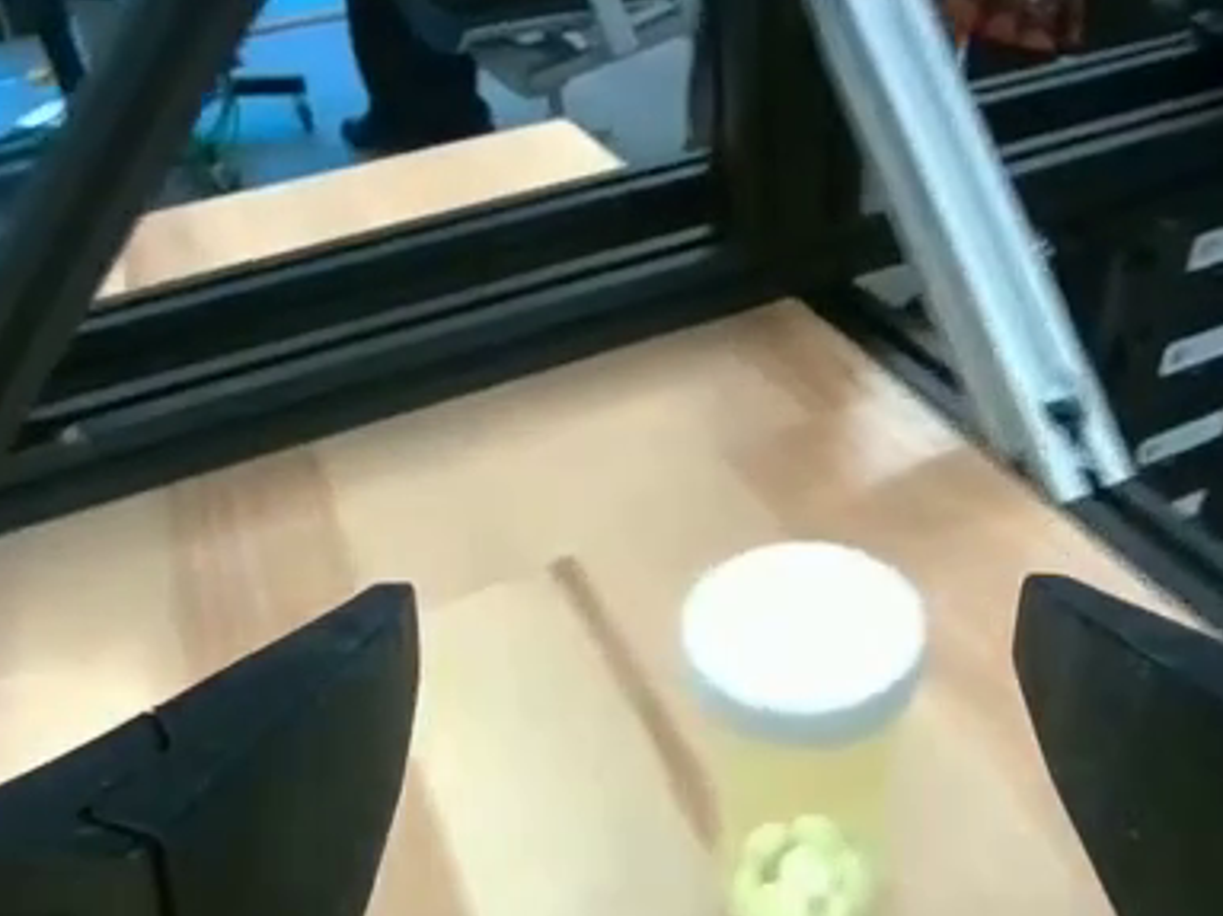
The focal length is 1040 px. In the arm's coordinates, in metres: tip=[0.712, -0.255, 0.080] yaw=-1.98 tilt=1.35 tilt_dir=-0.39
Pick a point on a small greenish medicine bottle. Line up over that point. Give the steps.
Small greenish medicine bottle: pixel (803, 742)
Spot straight below the gripper: (718, 662)
Error right in the image: about 0.008 m
Error up in the image: about -0.006 m
Image right, in the arm's axes = (cos(yaw), sin(yaw)) = (cos(-1.98), sin(-1.98)) = (-0.398, -0.917)
Image up, in the arm's axes = (-sin(yaw), cos(yaw)) = (0.917, -0.398)
Move = error right * image right + error up * image up = 0.008 * (-0.398, -0.917) + (-0.006) * (0.917, -0.398) = (-0.009, -0.005) m
New position = tip + move = (0.712, -0.255) + (-0.009, -0.005) = (0.703, -0.260) m
Length of the move = sqrt((-0.009)^2 + (-0.005)^2) = 0.010 m
Lined up before moving (within 0.02 m)? 0.010 < 0.02, so yes
